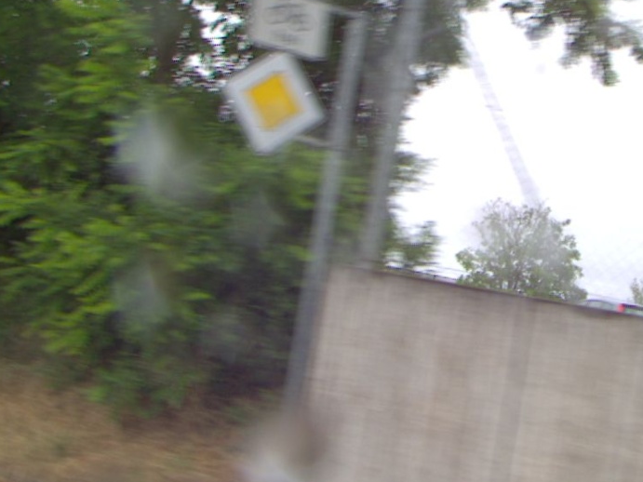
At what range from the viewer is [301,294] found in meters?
6.10

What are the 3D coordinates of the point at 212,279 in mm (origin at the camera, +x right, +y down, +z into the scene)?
(-738, 267, 6571)

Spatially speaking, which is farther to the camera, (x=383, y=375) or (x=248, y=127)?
(x=248, y=127)

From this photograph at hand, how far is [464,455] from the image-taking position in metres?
4.41

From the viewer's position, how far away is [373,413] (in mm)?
4511

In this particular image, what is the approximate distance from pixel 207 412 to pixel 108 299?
3.42ft

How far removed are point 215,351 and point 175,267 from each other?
0.68 metres

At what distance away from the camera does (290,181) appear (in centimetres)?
535

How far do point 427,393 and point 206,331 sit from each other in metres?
2.31

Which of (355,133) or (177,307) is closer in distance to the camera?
(177,307)

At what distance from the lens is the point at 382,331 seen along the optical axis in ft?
14.9

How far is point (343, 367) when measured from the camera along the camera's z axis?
453cm

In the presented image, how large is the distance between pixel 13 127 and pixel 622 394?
22.5 feet

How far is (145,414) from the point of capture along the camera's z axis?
6.57 metres

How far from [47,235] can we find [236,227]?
1.38 meters

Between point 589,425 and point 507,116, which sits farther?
point 507,116

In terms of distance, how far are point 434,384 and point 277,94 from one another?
5.57ft

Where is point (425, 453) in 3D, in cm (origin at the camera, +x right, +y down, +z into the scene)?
(52, 101, 445)

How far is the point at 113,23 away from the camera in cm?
601

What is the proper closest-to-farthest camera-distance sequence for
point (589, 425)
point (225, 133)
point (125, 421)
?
point (589, 425)
point (125, 421)
point (225, 133)

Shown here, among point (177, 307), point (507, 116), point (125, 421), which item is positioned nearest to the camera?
point (507, 116)

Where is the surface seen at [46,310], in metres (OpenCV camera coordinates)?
(-2.03, 0.52, 7.25)

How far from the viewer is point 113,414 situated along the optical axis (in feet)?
21.1
